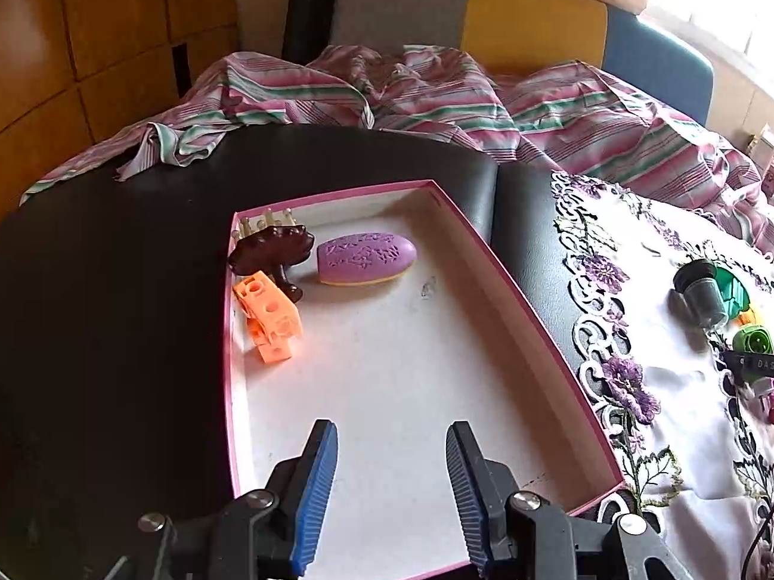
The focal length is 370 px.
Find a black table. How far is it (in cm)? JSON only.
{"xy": [95, 286], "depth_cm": 28.2}
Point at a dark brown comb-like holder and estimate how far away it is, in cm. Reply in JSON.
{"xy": [273, 253], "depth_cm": 24.4}
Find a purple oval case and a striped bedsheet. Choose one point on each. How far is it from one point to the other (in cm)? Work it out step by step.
Purple oval case: at (366, 259), depth: about 26.2 cm
Striped bedsheet: at (452, 101), depth: about 58.2 cm
Offset in the image plane: about 40.5 cm
Depth offset = 58.2 - 26.2 = 32.0 cm
Total distance = sqrt(offset in the image plane^2 + depth offset^2) = sqrt(40.5^2 + 32.0^2) = 51.6 cm
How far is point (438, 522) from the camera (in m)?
0.17
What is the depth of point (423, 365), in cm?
23.5
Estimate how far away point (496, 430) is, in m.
0.21
